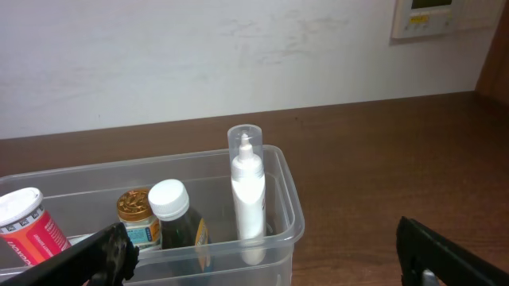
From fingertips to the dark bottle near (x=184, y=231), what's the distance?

around 14.7 cm

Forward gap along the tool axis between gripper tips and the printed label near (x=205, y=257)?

around 6.3 cm

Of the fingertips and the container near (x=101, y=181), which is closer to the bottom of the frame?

the fingertips

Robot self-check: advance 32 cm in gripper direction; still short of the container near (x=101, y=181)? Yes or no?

no

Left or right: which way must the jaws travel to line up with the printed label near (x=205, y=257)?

left

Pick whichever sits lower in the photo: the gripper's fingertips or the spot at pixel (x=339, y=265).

the spot at pixel (x=339, y=265)

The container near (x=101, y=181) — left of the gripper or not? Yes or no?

yes

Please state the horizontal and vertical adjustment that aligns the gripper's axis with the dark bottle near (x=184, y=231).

5.9 cm left, 9.2 cm down

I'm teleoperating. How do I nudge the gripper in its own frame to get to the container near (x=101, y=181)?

17.1 cm left, 9.0 cm down, 17.2 cm forward

